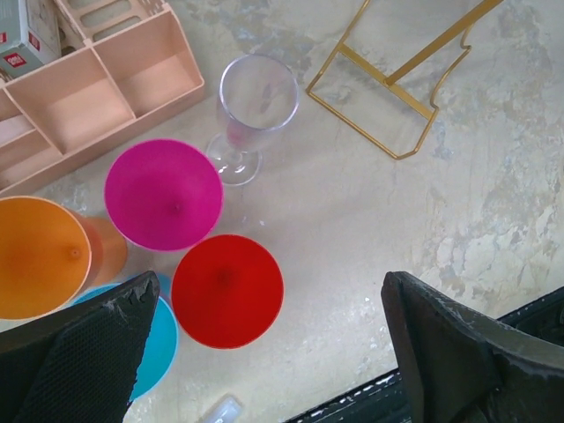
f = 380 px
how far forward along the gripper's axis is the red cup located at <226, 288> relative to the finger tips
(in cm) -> 8.2
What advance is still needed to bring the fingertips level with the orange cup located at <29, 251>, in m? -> 0.107
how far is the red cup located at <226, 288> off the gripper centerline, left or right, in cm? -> 5.1 left
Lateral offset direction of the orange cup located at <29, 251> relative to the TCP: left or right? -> left
